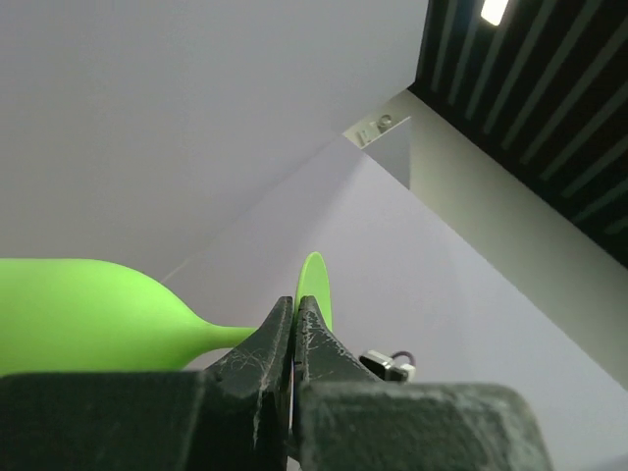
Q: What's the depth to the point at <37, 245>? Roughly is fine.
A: 69 cm
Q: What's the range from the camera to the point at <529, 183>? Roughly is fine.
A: 226 cm
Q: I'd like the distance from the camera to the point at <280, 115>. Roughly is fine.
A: 86 cm
